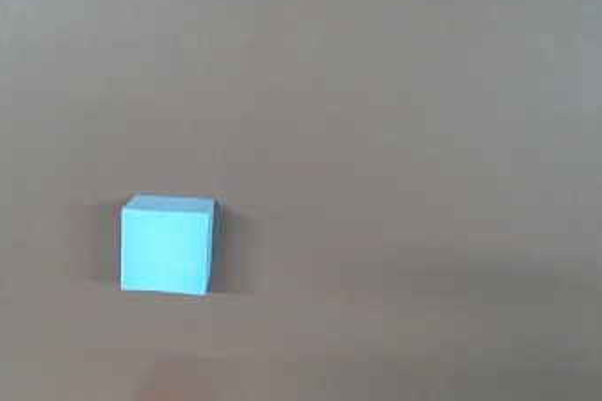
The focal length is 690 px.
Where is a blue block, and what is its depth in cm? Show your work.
Location: (166, 230)
Edges: (122, 242), (210, 247)
Span in pixels = sqrt((210 - 122)^2 + (247 - 242)^2) = 88 px
Real span: about 6.1 cm
Distance = focal length * real span / span in pixels = 690 * 6.1 / 88 = 47.8 cm
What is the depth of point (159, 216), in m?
0.470
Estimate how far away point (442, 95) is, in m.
0.506
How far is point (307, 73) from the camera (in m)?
0.508
